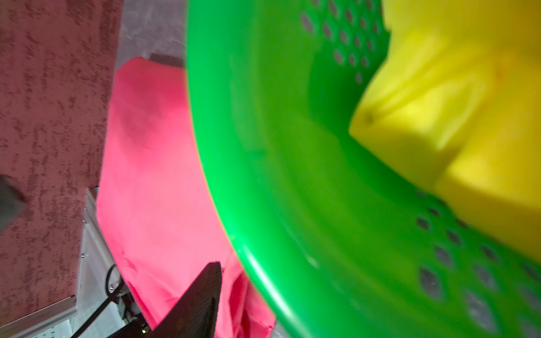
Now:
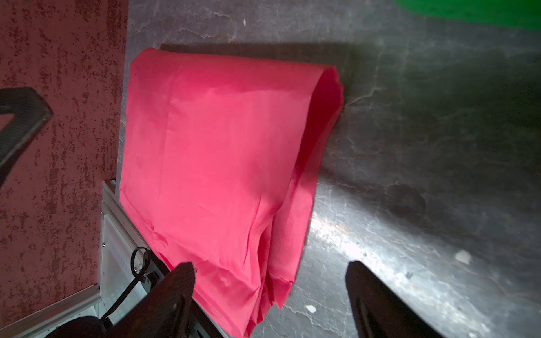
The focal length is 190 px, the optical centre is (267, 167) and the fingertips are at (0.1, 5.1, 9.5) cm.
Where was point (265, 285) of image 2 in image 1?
[241, 327]
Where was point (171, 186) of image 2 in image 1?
[143, 209]
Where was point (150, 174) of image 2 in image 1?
[125, 194]
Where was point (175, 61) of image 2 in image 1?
[161, 74]
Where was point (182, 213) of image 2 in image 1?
[152, 241]
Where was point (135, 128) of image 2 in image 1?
[114, 142]
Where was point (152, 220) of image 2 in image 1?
[123, 244]
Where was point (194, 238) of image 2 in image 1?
[163, 271]
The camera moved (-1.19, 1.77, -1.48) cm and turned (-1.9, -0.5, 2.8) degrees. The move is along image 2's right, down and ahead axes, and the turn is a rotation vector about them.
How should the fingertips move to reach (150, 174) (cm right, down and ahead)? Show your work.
Match in image 1: (125, 194)
Lens distortion: small
Without the rotation = (125, 194) rotated by (1.9, 0.5, -2.8) degrees = (130, 194)
Disparity in x = 130 − 150 = -20 px
Pixels from centre = 130 − 267 = -137 px
Depth = (focal length × move right − pixels from centre × move ahead) ÷ disparity = (190 × (-1.19) − (-137) × (-1.48)) ÷ (-20) = (-226.1 − 202.76) ÷ (-20) = -428.86 ÷ (-20) = 21.4 cm
Right of the camera = (x − centre x) × depth ÷ focal length = (150 − 267) × 21.4 ÷ 190 = -13.2 cm
Down from the camera = (y − centre y) × depth ÷ focal length = (174 − 167) × 21.4 ÷ 190 = 0.8 cm
Offset = (right, down, depth) − fingertips = (-13.2, 0.8, 21.4) − (0.1, 5.1, 9.5) = (-13.3, -4.3, 11.9) cm
Between the fingers? no
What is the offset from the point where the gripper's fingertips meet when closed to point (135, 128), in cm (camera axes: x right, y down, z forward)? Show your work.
Match in image 1: (114, 142)
Lens distortion: small
Without the rotation = (114, 142) rotated by (1.9, 0.5, -2.8) degrees = (115, 143)
Disparity in x = 115 − 135 = -20 px
Pixels from centre = 115 − 267 = -152 px
Depth = (focal length × move right − pixels from centre × move ahead) ÷ disparity = (190 × (-1.19) − (-152) × (-1.48)) ÷ (-20) = (-226.1 − 224.96) ÷ (-20) = -451.06 ÷ (-20) = 22.6 cm
Right of the camera ≈ -15.7 cm
Down from the camera ≈ -4.3 cm
Offset = (right, down, depth) − fingertips = (-15.7, -4.3, 22.6) − (0.1, 5.1, 9.5) = (-15.8, -9.4, 13.1) cm
Between the fingers? no
